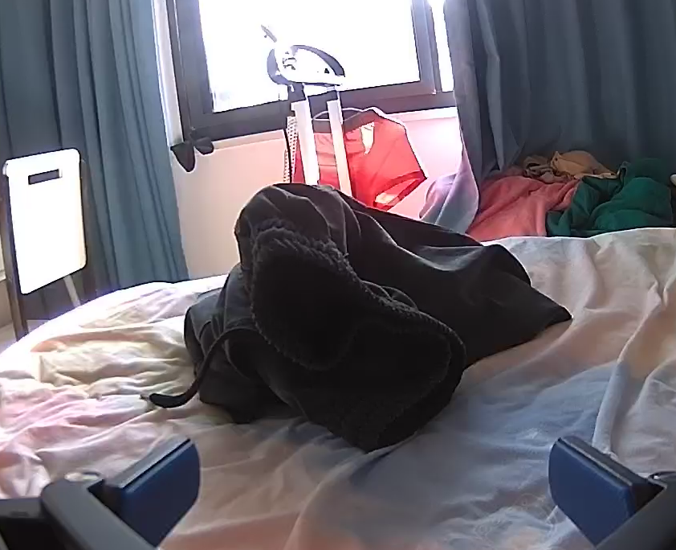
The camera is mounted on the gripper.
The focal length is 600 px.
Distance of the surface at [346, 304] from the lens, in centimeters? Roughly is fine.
43
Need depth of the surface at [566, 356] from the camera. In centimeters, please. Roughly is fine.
52
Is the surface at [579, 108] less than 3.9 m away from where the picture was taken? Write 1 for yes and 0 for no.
1
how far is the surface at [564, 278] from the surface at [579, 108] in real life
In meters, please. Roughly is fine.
1.21
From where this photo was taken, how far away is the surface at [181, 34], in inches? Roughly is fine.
79
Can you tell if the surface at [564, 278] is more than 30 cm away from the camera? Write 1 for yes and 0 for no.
1
